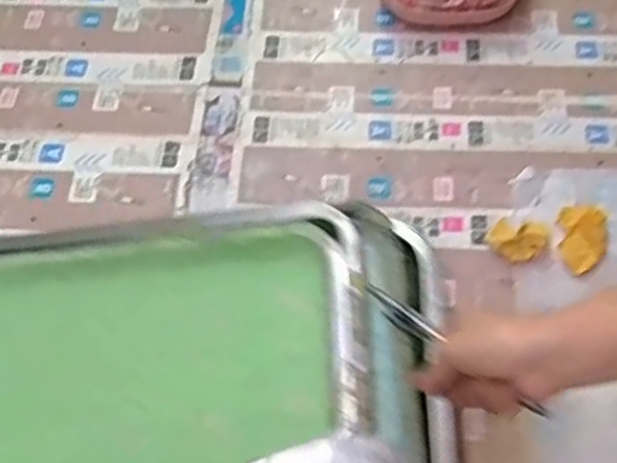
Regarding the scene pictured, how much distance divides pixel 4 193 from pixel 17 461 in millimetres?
253

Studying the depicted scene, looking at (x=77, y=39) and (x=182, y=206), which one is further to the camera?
(x=77, y=39)

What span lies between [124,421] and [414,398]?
0.200 m

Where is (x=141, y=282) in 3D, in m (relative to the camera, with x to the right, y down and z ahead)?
(-0.120, 0.036, 0.556)

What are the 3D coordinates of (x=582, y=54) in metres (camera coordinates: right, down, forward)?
(0.262, -0.169, 0.704)

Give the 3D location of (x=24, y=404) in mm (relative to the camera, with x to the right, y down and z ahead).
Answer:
(-197, 121, 544)

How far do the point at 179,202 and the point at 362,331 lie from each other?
228mm

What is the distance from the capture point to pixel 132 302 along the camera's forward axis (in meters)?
0.553

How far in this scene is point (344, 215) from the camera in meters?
0.555

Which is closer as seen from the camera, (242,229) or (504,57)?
(242,229)

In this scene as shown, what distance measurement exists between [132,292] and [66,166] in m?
0.189

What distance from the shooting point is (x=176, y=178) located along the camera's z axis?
2.209ft

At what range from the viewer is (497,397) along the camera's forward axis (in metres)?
0.468

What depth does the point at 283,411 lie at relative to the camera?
0.503 m

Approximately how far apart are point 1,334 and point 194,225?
15.6cm

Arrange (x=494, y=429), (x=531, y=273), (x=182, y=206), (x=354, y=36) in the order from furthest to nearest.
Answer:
1. (x=354, y=36)
2. (x=182, y=206)
3. (x=531, y=273)
4. (x=494, y=429)

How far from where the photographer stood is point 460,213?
0.630 meters

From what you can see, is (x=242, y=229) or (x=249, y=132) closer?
(x=242, y=229)

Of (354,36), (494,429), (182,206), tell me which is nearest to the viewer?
(494,429)

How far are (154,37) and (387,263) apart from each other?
0.375 m

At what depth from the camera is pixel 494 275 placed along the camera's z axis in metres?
0.600

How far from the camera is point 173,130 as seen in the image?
27.50 inches

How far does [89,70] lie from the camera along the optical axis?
74.6 cm
